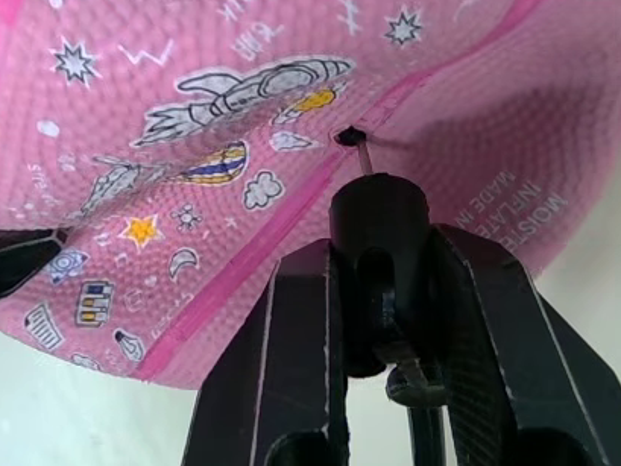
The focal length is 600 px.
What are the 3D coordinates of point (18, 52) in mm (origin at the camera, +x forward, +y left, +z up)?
(73, 36, 22)

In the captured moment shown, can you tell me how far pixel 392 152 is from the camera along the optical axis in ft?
0.388

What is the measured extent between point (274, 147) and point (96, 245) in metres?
0.045

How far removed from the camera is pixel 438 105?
109mm

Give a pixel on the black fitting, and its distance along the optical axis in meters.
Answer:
(381,220), 0.089 meters

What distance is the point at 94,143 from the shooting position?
0.268ft

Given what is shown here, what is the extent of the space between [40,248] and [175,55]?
65 millimetres

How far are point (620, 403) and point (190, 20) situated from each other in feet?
0.209

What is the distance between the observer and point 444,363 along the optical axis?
86 mm

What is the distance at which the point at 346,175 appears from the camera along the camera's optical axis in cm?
12.2

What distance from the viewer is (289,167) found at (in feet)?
0.399

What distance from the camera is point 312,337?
0.223ft

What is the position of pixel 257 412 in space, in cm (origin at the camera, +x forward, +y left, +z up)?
(6.1, 0.5, -1.8)

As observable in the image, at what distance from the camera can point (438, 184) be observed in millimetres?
118

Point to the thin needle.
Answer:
(365, 158)

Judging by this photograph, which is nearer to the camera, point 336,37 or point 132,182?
point 336,37

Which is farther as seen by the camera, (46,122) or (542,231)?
(542,231)

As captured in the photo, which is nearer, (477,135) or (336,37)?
(336,37)
